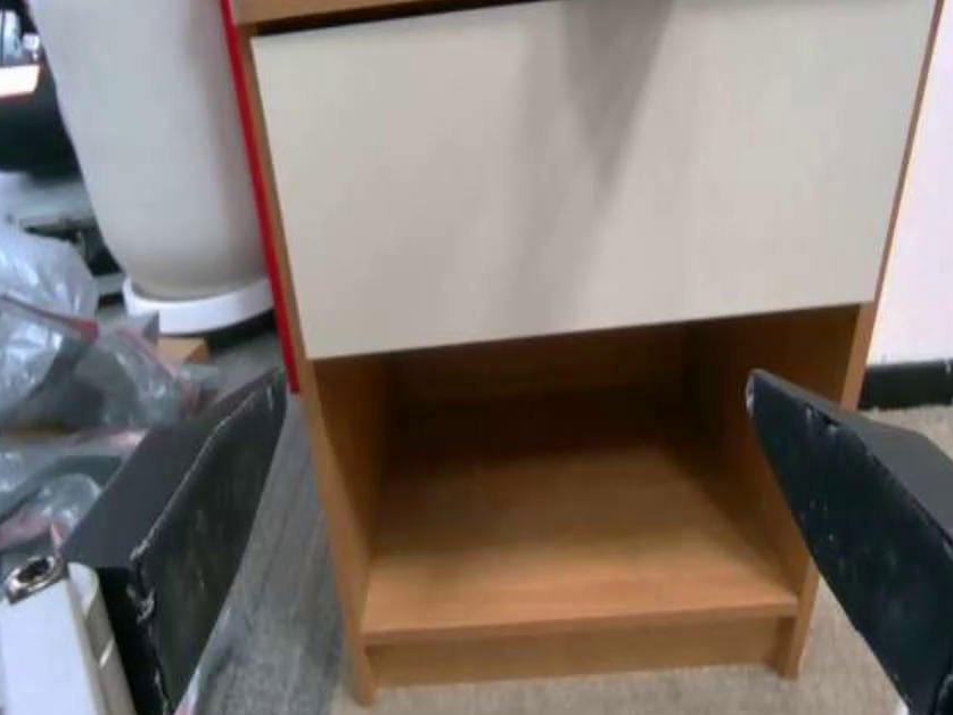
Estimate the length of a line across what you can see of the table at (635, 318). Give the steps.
Physical span ≈ 37.9 cm
Endpoints: (290, 339), (877, 305)
Span in the image = √((877 - 290)² + (339 - 305)²) = 588 px
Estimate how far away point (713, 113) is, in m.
0.30
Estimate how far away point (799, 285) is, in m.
0.34
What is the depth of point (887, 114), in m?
0.30
